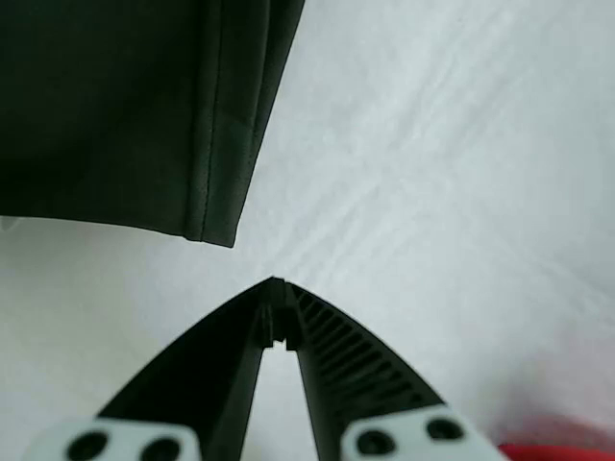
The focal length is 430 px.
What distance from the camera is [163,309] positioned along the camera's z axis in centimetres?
18.8

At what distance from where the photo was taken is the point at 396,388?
88mm

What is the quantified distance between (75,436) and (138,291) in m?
0.117

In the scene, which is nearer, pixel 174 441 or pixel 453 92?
pixel 174 441

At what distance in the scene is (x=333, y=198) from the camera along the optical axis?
163 millimetres

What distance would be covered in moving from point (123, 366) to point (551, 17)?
0.219m

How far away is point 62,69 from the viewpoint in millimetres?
129

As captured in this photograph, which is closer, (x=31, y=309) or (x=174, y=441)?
(x=174, y=441)

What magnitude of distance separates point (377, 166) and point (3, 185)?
0.414 ft

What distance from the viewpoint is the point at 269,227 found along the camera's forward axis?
6.64 inches

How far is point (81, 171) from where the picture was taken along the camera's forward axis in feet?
0.469

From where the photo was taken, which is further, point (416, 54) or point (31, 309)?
point (31, 309)

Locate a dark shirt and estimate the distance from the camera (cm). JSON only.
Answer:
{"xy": [126, 107], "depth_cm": 13.5}

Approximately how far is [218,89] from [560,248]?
14.4 centimetres

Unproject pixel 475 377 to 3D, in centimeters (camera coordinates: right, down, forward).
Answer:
(8.1, 7.1, 21.1)

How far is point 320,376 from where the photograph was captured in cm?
9.1

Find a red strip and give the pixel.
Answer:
[562,451]

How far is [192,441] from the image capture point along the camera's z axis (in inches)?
2.85

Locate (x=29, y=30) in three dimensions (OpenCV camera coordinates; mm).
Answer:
(-79, -57, 123)
